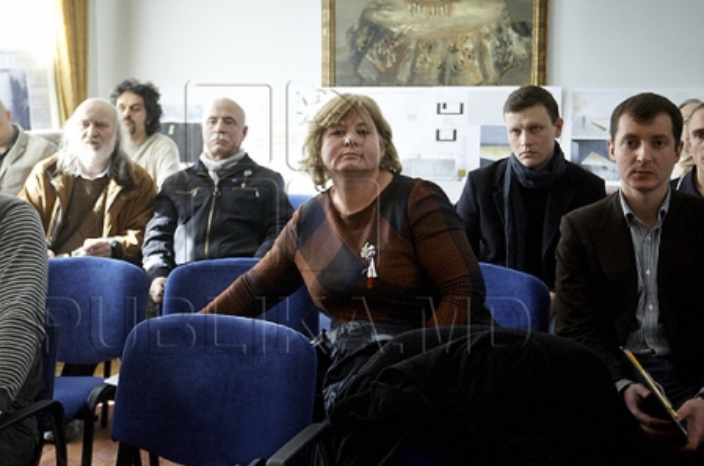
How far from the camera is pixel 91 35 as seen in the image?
258 inches

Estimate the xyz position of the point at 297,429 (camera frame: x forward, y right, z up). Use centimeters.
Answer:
(192, -13, -45)

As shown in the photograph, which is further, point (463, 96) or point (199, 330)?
point (463, 96)

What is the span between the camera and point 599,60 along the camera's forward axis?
20.4 ft

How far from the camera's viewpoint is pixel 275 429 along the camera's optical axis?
191 centimetres

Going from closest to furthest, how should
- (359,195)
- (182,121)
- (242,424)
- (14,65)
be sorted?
(242,424), (359,195), (14,65), (182,121)

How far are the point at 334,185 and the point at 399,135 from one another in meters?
4.02

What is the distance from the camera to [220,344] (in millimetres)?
2002

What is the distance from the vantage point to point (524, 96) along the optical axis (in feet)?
10.2

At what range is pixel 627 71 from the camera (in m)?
6.20

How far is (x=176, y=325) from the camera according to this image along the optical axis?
2024 mm

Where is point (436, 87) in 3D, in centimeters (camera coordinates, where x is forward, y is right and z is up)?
(632, 63, 109)

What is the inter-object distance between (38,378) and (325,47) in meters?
4.69

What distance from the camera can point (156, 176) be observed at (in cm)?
431

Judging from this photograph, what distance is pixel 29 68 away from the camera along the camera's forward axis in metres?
5.73

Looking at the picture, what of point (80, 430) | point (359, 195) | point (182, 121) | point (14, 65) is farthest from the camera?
point (182, 121)

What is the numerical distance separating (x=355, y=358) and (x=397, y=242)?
0.33 meters

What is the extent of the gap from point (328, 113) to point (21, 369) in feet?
3.60

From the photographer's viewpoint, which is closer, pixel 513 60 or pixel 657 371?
pixel 657 371

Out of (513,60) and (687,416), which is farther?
(513,60)

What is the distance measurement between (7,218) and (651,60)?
205 inches

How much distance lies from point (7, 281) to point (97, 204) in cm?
178

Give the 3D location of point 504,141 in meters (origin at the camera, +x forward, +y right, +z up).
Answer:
(6.30, 1.11, 0.67)
